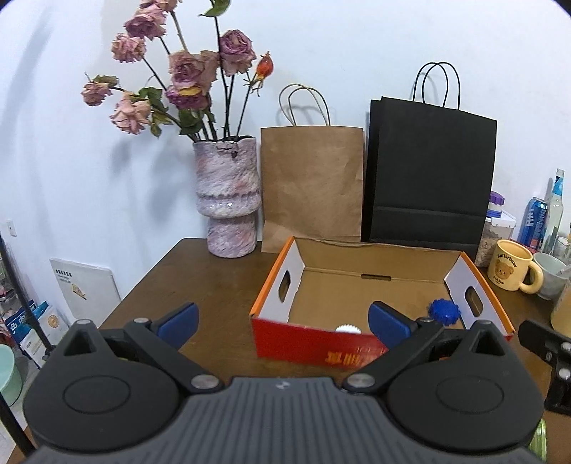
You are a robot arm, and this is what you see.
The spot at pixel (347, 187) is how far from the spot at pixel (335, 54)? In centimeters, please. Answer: approximately 29.0 cm
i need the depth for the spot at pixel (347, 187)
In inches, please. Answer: approximately 19.9 in
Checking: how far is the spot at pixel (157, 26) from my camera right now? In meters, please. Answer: approximately 0.265 m
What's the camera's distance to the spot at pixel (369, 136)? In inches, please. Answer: approximately 19.0 in
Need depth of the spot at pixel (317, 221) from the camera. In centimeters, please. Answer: approximately 53.1 cm
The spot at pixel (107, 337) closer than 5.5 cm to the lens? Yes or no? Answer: no
